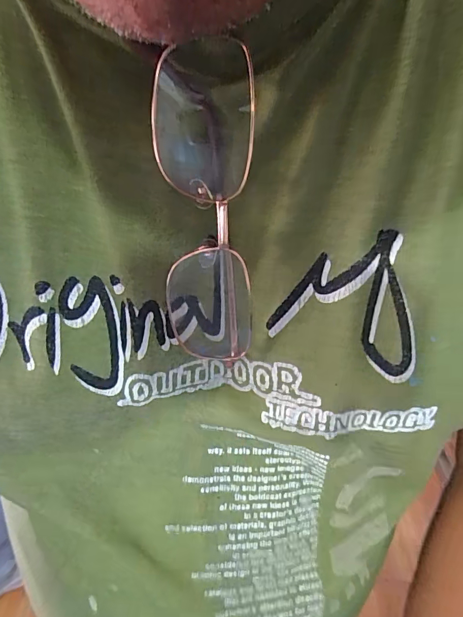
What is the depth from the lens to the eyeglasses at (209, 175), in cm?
15.6
